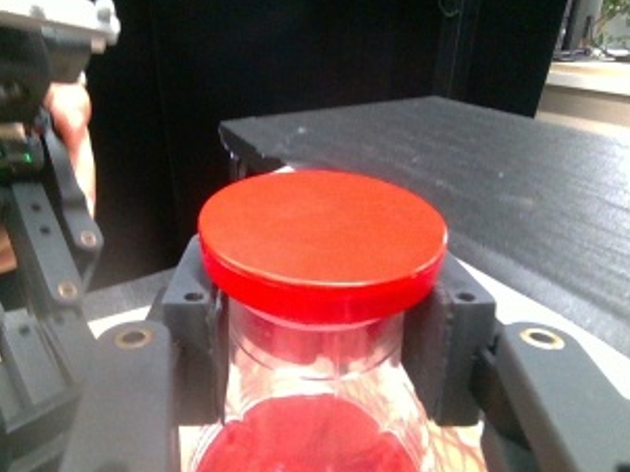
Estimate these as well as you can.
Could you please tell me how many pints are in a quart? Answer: 2 pints
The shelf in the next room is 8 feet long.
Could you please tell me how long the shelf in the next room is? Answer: 8 feet
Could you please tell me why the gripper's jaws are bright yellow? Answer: The gripper's jaws are actually black or dark grey, not bright yellow.
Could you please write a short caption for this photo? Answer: A robotic gripper holds a clear container by its bright top.
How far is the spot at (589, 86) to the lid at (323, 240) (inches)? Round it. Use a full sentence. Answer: The distance of the spot at (589, 86) from the lid at (323, 240) is about 69 inches.
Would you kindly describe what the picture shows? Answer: Dark gripper jaws hold a clear container with a round red lid, with a black surface behind it and part of another mechanical device on the left.
